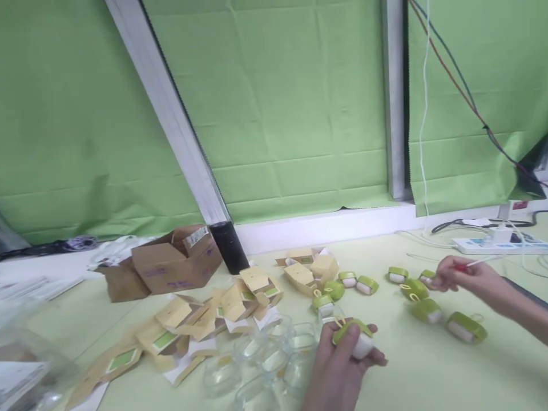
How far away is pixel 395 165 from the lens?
0.65 meters

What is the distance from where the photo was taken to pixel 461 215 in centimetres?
65.1

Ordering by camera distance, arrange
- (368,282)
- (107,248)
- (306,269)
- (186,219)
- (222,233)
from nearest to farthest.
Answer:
1. (368,282)
2. (306,269)
3. (222,233)
4. (107,248)
5. (186,219)

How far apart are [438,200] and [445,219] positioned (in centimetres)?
11.2

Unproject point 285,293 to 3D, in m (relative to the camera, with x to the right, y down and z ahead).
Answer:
(0.032, 0.307, 0.488)

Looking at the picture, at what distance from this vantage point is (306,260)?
582mm

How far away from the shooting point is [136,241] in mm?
670

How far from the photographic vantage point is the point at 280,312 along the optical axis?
431mm

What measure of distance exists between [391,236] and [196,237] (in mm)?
680

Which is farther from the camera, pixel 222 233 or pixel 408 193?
pixel 408 193

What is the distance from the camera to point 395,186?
2.205ft

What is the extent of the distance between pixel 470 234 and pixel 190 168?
1.04 metres

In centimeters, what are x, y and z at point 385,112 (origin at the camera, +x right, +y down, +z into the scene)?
(40.2, -44.8, 59.3)

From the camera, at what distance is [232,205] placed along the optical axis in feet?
2.63

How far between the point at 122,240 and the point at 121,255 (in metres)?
0.08

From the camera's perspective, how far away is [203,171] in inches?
27.92

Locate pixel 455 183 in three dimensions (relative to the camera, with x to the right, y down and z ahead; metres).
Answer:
(0.757, -0.120, 0.637)

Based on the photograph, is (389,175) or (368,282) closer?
(368,282)

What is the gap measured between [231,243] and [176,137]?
0.49 meters

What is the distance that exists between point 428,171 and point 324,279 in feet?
2.32

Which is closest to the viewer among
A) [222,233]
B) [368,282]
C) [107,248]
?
[368,282]

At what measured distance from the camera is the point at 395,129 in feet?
1.96

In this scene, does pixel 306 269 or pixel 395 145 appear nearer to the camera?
pixel 306 269
